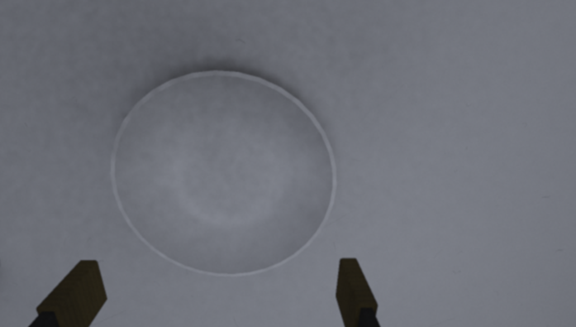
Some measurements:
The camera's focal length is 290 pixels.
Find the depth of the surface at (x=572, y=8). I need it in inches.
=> Roughly 9.0 inches from the viewpoint.
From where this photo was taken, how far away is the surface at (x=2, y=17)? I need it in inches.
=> 7.7 inches.
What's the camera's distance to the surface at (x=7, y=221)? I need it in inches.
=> Its depth is about 9.8 inches.
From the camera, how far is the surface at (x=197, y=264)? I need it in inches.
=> Somewhere near 9.6 inches.
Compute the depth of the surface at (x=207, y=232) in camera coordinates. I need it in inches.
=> The surface at (x=207, y=232) sits about 10.1 inches away.
